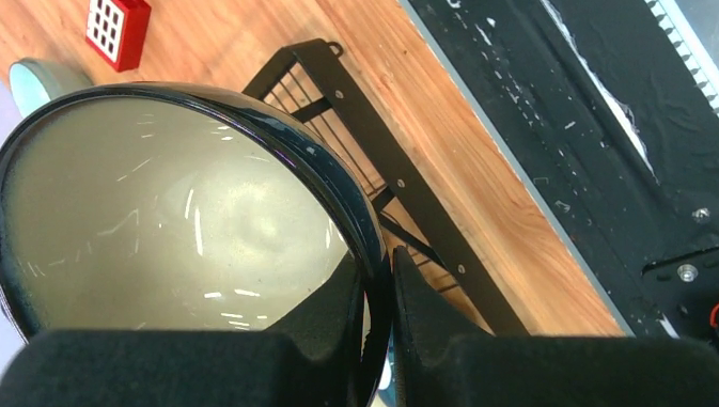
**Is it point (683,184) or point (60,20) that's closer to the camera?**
Of point (683,184) and point (60,20), the lower depth value goes to point (683,184).

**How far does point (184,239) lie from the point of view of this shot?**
From where the picture was taken, point (184,239) is about 17.9 cm away.

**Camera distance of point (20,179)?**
Relative to the camera, point (20,179) sits at a depth of 13.8 cm.

